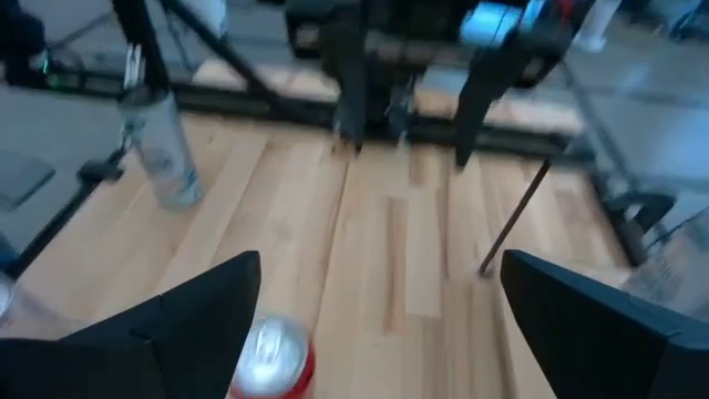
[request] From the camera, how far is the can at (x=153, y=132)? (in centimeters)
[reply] 38.4 centimeters
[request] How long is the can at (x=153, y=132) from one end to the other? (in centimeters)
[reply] 15.5 centimeters
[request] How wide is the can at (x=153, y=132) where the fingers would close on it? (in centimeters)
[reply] 5.2 centimeters
